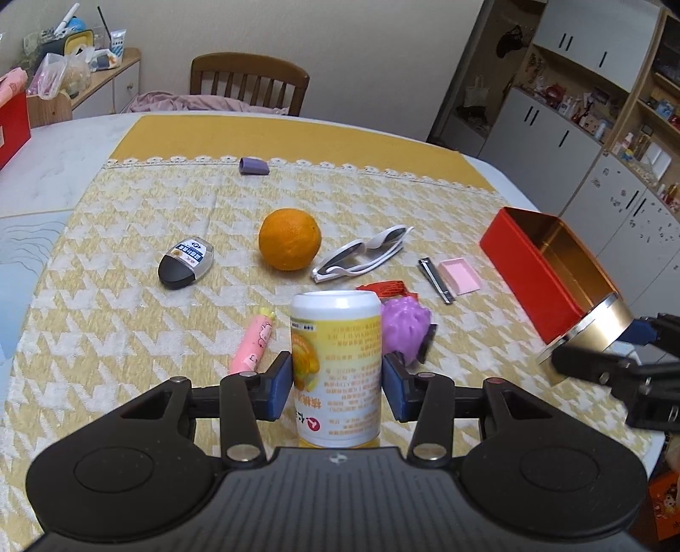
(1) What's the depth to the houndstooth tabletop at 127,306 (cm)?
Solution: 21.5 cm.
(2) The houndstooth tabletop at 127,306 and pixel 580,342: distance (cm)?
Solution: 31.4 cm.
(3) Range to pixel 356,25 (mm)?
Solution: 910 mm.
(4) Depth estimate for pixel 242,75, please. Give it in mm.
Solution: 935 mm.
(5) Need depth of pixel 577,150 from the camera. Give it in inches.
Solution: 62.3 in.
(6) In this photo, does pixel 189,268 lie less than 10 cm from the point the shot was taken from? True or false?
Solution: False.
